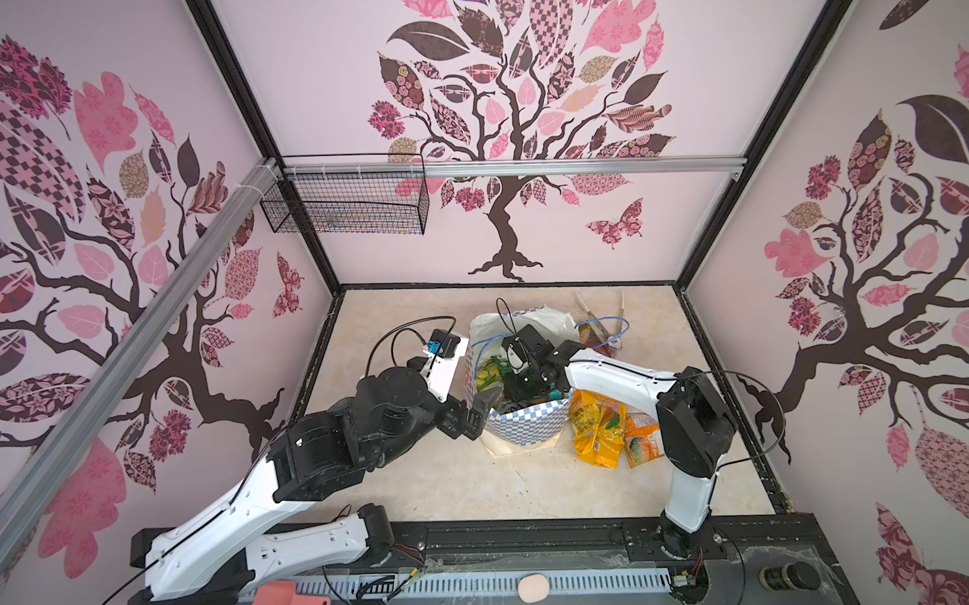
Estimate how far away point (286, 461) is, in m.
0.390
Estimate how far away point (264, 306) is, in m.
0.862
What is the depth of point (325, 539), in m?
0.583
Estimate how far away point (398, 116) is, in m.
0.861
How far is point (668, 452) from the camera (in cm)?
52.5
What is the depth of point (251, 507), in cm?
38.0
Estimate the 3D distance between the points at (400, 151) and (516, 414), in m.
0.705
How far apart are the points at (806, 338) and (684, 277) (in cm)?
48.0
